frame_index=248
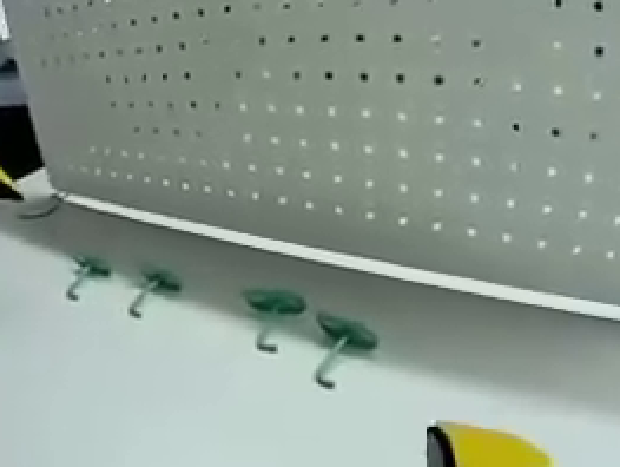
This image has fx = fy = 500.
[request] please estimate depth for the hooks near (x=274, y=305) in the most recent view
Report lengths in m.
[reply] Roughly 0.356m.
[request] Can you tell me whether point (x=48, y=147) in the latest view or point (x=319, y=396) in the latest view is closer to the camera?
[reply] Point (x=319, y=396) in the latest view.
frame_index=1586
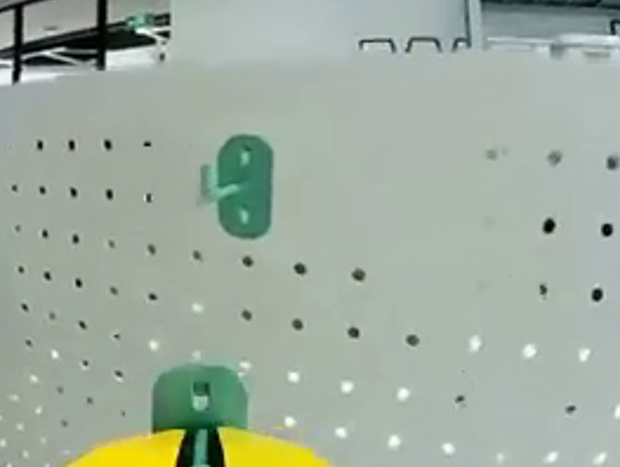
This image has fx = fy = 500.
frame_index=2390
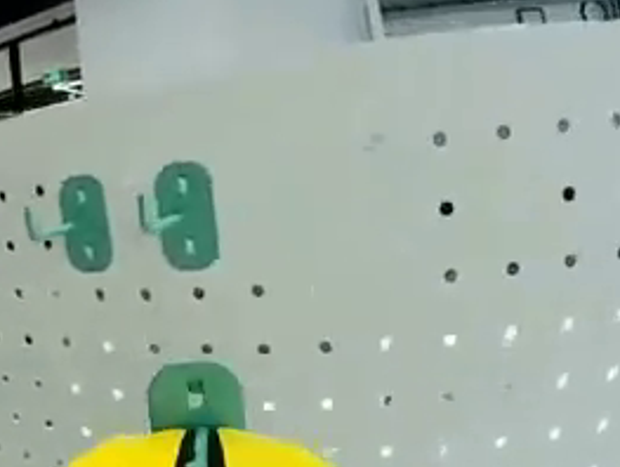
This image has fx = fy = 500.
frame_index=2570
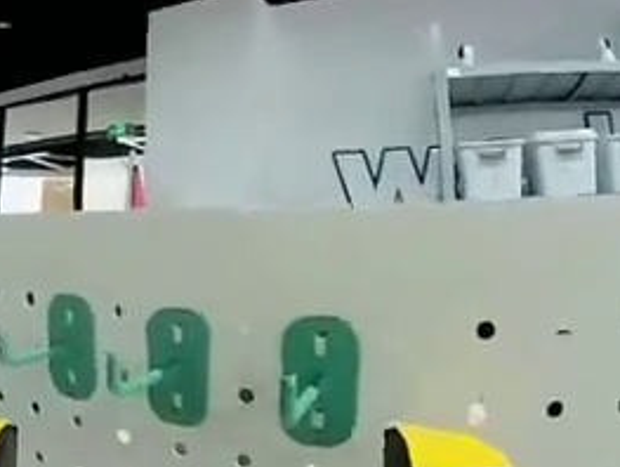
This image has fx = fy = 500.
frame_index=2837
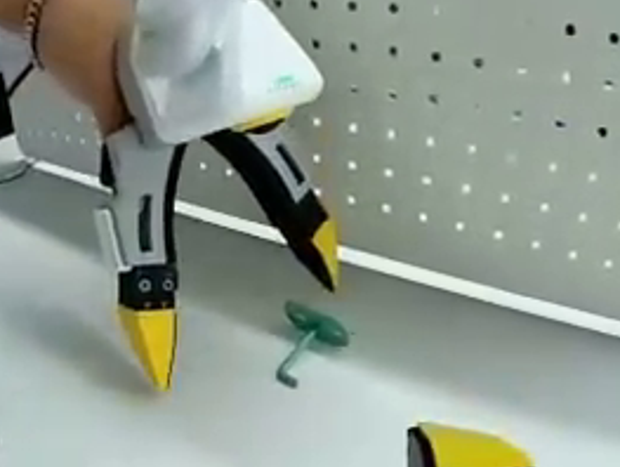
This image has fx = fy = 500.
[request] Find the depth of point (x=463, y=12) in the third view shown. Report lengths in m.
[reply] Roughly 2.309m.
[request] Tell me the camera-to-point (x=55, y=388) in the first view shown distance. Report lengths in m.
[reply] Roughly 0.291m.
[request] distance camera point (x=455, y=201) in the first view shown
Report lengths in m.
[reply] Roughly 0.336m.
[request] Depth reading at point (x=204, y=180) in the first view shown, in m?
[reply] Roughly 0.435m.
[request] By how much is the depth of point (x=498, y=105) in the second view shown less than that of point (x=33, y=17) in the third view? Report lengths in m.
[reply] 2.915m.
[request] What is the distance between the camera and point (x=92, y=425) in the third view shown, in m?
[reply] Roughly 0.230m.
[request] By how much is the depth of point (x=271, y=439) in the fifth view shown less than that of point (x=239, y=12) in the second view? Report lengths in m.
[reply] 2.342m.
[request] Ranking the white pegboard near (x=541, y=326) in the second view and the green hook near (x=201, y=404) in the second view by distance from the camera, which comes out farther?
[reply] The white pegboard.
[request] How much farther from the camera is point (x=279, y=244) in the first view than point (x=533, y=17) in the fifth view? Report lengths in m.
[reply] 0.196m.
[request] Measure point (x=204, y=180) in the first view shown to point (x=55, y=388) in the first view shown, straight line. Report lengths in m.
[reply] Roughly 0.223m.
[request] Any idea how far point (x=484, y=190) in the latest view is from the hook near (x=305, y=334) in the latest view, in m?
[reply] Roughly 0.139m.
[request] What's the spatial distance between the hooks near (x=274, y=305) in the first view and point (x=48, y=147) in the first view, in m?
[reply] Roughly 0.371m.
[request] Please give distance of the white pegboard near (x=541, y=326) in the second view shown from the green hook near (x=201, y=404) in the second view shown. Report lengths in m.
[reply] Roughly 0.141m.
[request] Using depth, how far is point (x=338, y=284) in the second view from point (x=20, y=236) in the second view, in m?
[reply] Roughly 0.195m.
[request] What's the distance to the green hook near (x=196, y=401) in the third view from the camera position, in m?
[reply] Roughly 0.121m.
